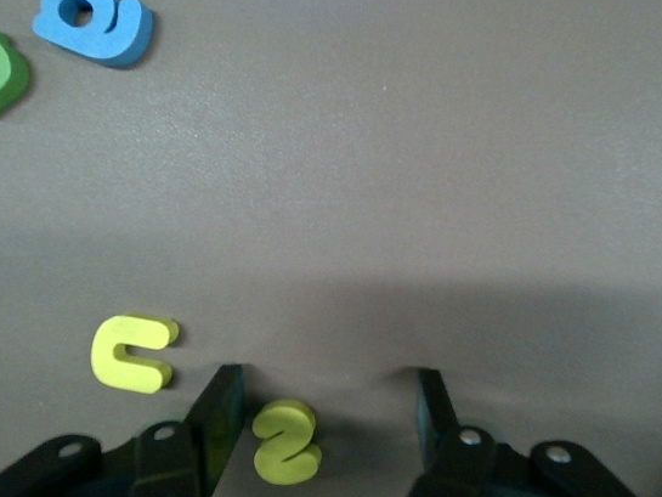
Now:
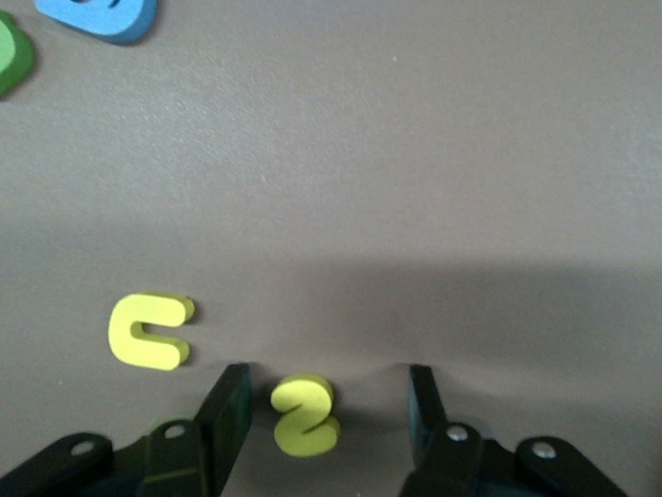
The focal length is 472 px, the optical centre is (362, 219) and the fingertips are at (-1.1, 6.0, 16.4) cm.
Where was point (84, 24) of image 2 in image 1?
[80, 48]
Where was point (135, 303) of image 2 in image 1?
[119, 324]
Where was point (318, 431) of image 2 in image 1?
[299, 459]
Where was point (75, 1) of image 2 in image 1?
[73, 25]
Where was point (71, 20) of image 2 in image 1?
[67, 43]
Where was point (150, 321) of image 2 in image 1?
[133, 343]
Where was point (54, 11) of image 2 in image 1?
[51, 34]
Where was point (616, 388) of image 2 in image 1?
[614, 405]
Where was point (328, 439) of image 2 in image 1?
[309, 467]
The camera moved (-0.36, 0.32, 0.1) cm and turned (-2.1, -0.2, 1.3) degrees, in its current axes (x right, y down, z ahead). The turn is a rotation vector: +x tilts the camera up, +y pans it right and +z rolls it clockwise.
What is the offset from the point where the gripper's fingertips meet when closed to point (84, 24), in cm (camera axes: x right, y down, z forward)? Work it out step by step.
Match in image 1: (80, 48)
Lens distortion: small
Without the rotation = (80, 48) rotated by (2.1, 0.2, -1.3) degrees = (74, 35)
Shift in y = 35 - 24 = 11 px
Pixels from centre = 35 - 219 = -184 px
Depth = (focal length × move down - pixels from centre × move ahead) / shift = (472 × 0.32 - (-184) × 0.1) / 11 = (151.04 - (-18.4)) / 11 = 169.44 / 11 = 15.4 cm
Right of the camera = (x - centre x) × depth / focal length = (84 - 362) × 15.4 / 472 = -9.1 cm
Down from the camera = (y - centre y) × depth / focal length = (24 - 219) × 15.4 / 472 = -6.4 cm
From the fingertips = (right, down, depth) - fingertips = (-9.1, -6.4, 15.4) - (-1.1, 6.0, 16.4) = (-8.0, -12.4, -1.0) cm
Is that point where the fingertips would close? no
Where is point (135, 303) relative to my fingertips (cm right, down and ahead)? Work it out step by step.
Match in image 1: (119, 324)
Lens distortion: small
Without the rotation = (119, 324) rotated by (2.1, 0.2, -1.3) degrees = (125, 311)
Shift in x = 125 - 135 = -10 px
Pixels from centre = 125 - 362 = -237 px
Depth = (focal length × move right - pixels from centre × move ahead) / shift = (472 × (-0.36) - (-237) × 0.1) / (-10) = (-169.92 - (-23.7)) / (-10) = -146.22 / (-10) = 14.6 cm
Right of the camera = (x - centre x) × depth / focal length = (135 - 362) × 14.6 / 472 = -7.0 cm
Down from the camera = (y - centre y) × depth / focal length = (303 - 219) × 14.6 / 472 = 2.6 cm
From the fingertips = (right, down, depth) - fingertips = (-7.0, 2.6, 14.6) - (-1.1, 6.0, 16.4) = (-5.9, -3.4, -1.8) cm
Is that point where the fingertips would close? no
